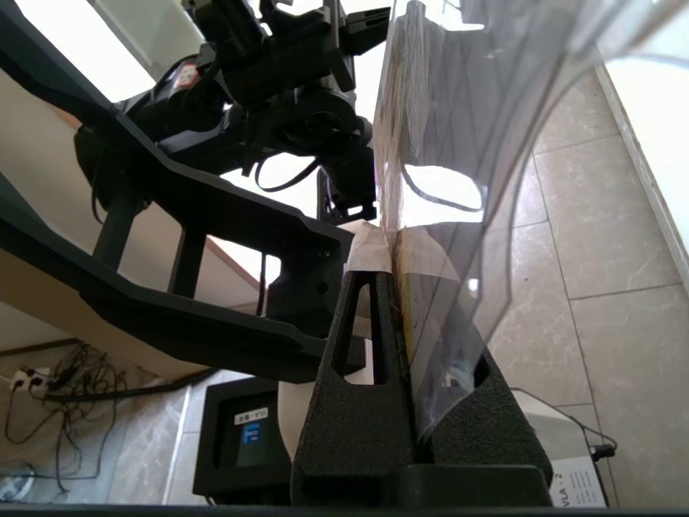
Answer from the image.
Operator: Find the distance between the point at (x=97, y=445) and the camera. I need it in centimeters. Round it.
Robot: I'd say 180 cm.
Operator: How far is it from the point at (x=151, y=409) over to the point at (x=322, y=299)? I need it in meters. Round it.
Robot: They're about 1.76 m apart.
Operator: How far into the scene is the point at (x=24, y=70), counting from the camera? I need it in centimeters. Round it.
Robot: It's 19 cm away.
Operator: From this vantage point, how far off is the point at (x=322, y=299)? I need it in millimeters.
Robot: 271 mm, roughly.
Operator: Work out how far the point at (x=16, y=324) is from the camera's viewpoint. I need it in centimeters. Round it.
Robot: Roughly 211 cm from the viewpoint.
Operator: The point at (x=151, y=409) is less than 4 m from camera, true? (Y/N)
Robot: Y
